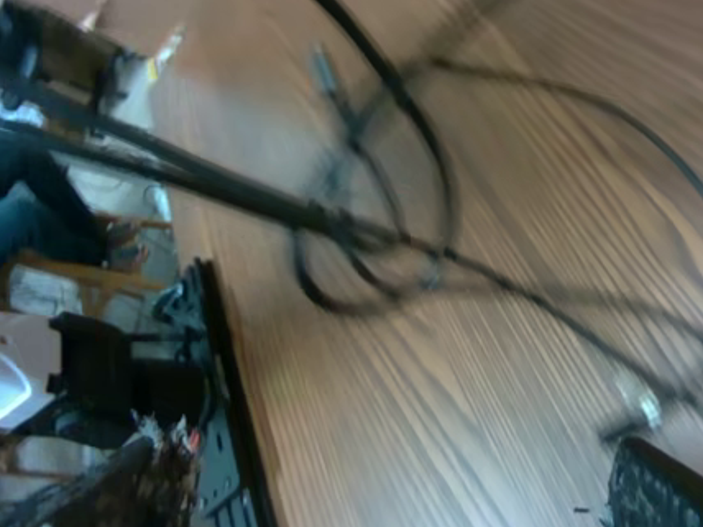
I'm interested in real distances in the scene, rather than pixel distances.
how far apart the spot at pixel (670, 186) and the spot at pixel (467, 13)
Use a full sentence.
distance from the spot at pixel (670, 186) to the spot at pixel (467, 13) is roughly 218 millimetres
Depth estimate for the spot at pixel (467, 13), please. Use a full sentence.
From the viewpoint of this photo, the spot at pixel (467, 13) is 402 millimetres away.
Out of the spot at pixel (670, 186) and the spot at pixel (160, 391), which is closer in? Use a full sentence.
Weighing the spot at pixel (670, 186) against the spot at pixel (160, 391) for camera distance, the nearer is the spot at pixel (670, 186).
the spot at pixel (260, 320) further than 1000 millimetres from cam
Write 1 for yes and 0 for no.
0
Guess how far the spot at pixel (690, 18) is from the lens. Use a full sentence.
Relative to the camera, the spot at pixel (690, 18) sits at a depth of 277 millimetres.
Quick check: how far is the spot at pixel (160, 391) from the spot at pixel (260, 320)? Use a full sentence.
The straight-line distance between the spot at pixel (160, 391) and the spot at pixel (260, 320) is 104 millimetres.
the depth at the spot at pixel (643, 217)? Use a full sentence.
From where the picture was taken, the spot at pixel (643, 217) is about 274 millimetres away.
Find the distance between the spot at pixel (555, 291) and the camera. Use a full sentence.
The range from the camera to the spot at pixel (555, 291) is 301 millimetres.
